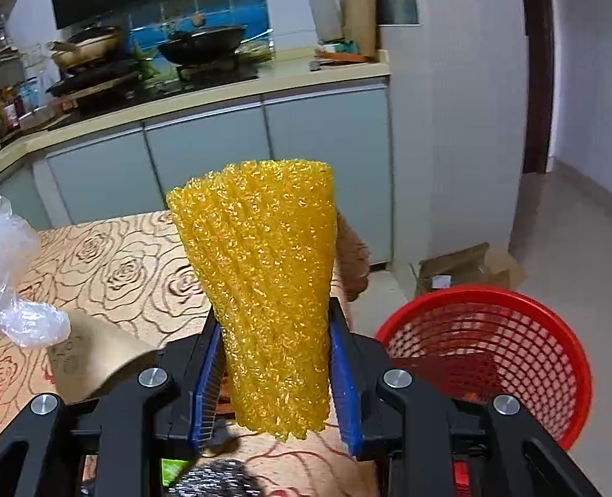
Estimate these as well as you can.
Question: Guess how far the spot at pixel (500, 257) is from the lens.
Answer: 102.7 centimetres

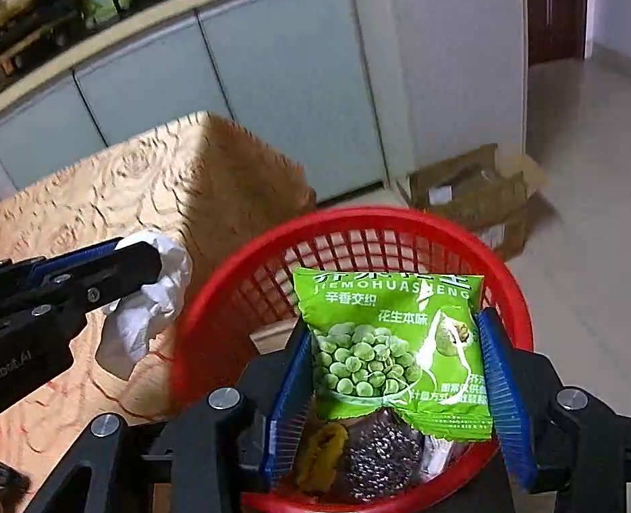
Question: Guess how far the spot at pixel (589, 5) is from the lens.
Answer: 149.3 centimetres

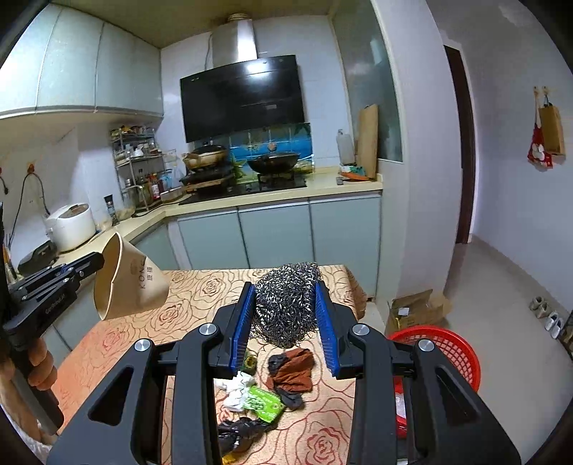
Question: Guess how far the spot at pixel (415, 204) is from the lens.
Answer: 79.5 centimetres

